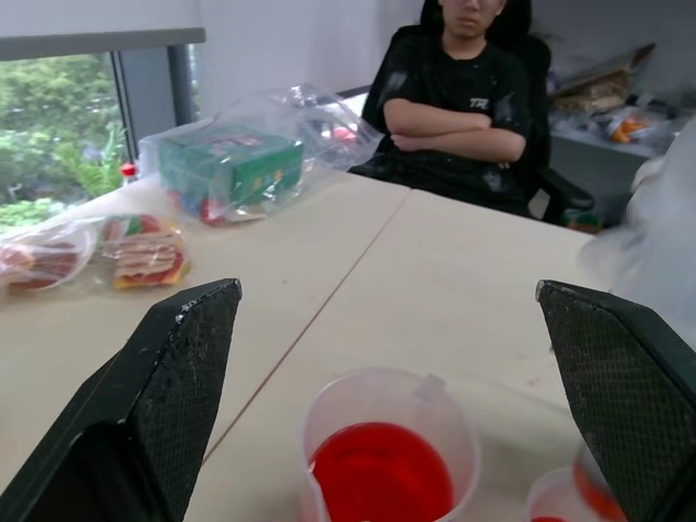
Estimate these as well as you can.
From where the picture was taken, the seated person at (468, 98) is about 1115 mm away.
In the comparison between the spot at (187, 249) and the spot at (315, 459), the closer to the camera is the spot at (315, 459).
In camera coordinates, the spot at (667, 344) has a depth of 68 mm.
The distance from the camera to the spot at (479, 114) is 1099 mm.
